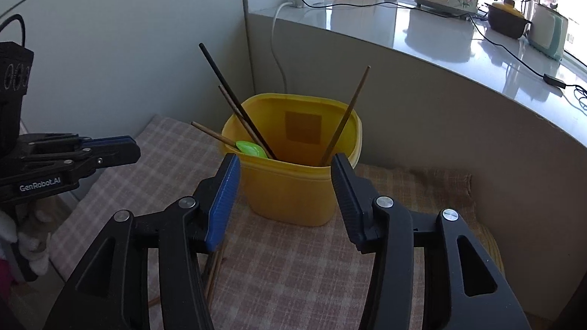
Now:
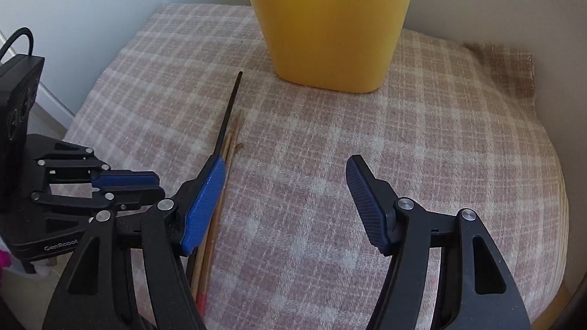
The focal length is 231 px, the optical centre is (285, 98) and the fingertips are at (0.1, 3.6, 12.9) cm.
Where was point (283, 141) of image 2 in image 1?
[255, 259]
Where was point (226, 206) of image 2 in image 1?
[215, 298]
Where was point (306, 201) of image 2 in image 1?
[270, 298]
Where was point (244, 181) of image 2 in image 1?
[228, 283]
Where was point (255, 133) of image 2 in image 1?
[235, 252]
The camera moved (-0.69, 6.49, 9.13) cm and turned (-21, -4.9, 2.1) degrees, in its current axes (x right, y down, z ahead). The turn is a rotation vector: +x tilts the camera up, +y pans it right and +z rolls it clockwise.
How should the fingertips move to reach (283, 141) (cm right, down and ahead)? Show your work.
Same point in image 1: (255, 259)
Lens distortion: too large to triangulate
Estimated depth ≈ 19.6 cm
Right of the camera = (x − centre x) × depth ÷ focal length = (283 − 285) × 19.6 ÷ 231 = -0.2 cm
Down from the camera = (y − centre y) × depth ÷ focal length = (141 − 98) × 19.6 ÷ 231 = 3.6 cm
Offset = (right, down, depth) − fingertips = (-0.2, 3.6, 19.6) − (0.1, 3.6, 12.9) = (-0.3, 0.0, 6.7) cm
Between the fingers? no
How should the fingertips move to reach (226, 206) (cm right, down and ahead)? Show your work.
Same point in image 1: (215, 298)
Lens distortion: too large to triangulate
Estimated depth ≈ 16.7 cm
Right of the camera ≈ -4.8 cm
Down from the camera ≈ 8.7 cm
Offset = (right, down, depth) − fingertips = (-4.8, 8.7, 16.7) − (0.1, 3.6, 12.9) = (-4.9, 5.1, 3.8) cm
Between the fingers? no
